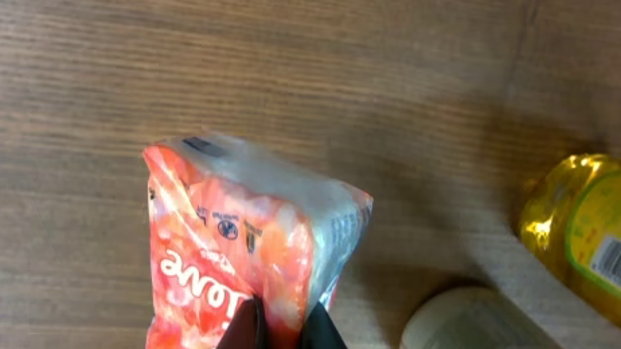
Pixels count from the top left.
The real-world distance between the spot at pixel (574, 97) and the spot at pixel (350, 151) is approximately 4.3 inches.
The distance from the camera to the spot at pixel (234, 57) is 6.7 inches.
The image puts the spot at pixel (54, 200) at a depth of 6.8 inches.
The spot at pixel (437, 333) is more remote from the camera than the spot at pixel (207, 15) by 1.7 inches.
